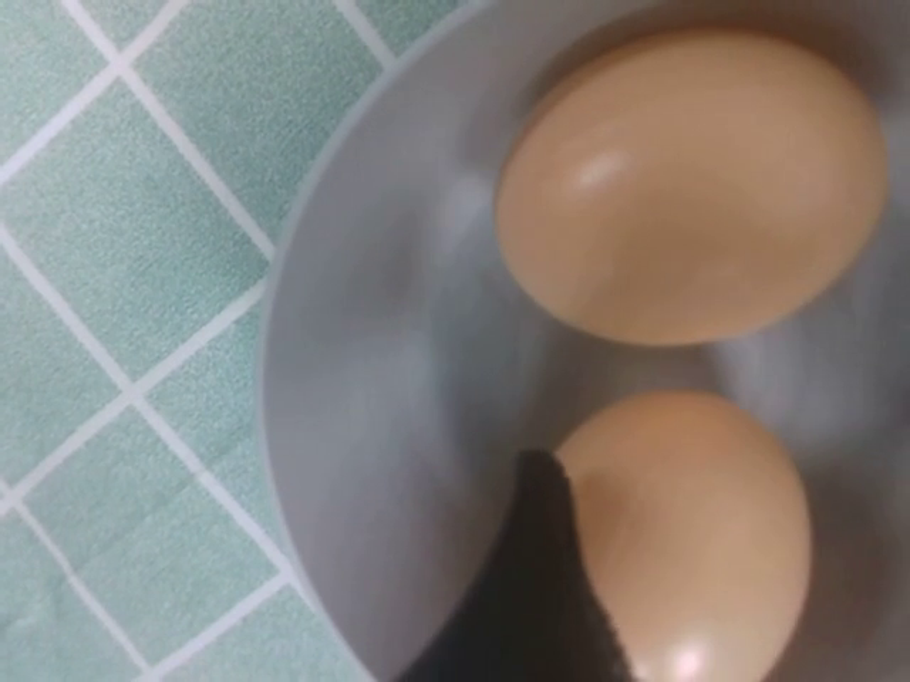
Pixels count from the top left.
If one arm comes in from the left edge of the photo and another from the right, which arm is nearer to the egg at (693, 185), left or right?
Right.

If the image were rotated by four quarter turns, would the egg at (693, 185) sit on the right or left?
Right.

